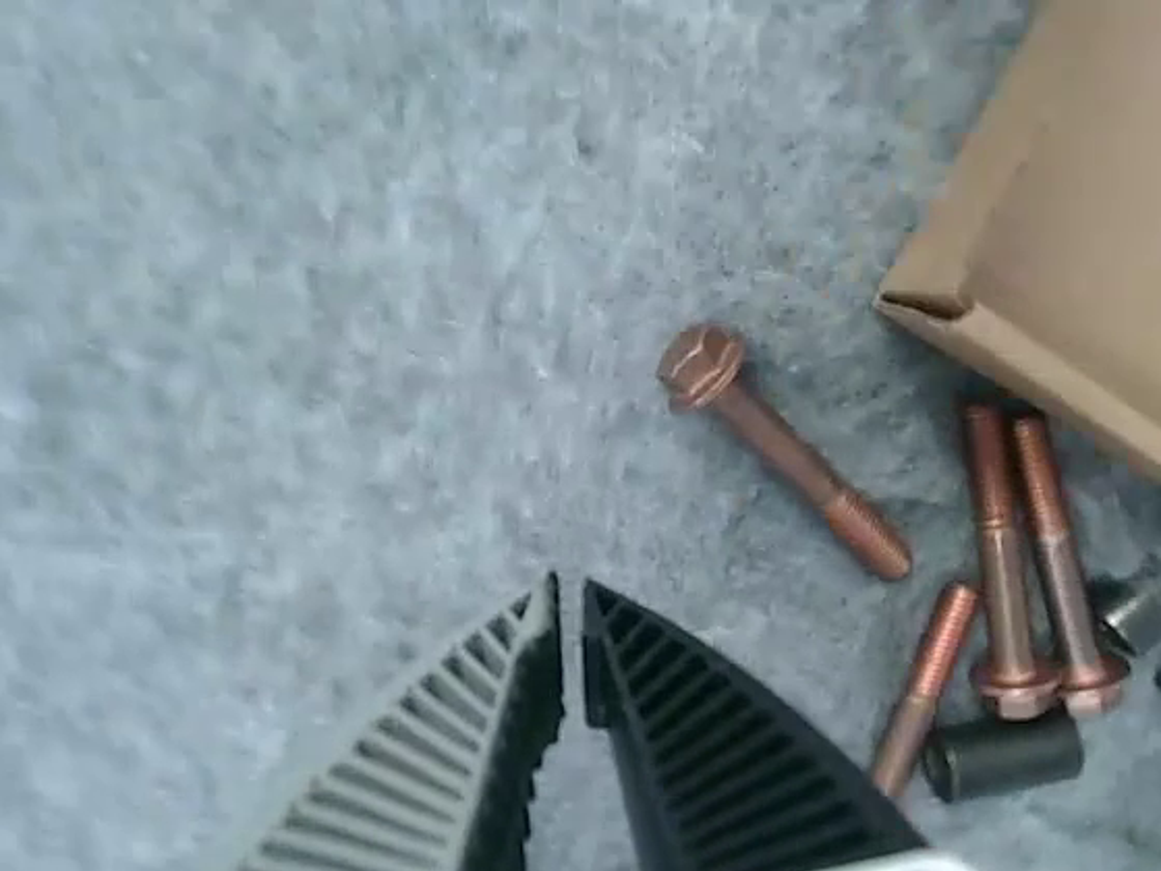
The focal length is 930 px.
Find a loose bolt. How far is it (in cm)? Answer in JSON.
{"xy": [784, 448], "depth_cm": 19.0}
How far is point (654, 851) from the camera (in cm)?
9.2
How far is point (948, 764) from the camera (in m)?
0.204
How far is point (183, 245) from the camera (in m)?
0.178
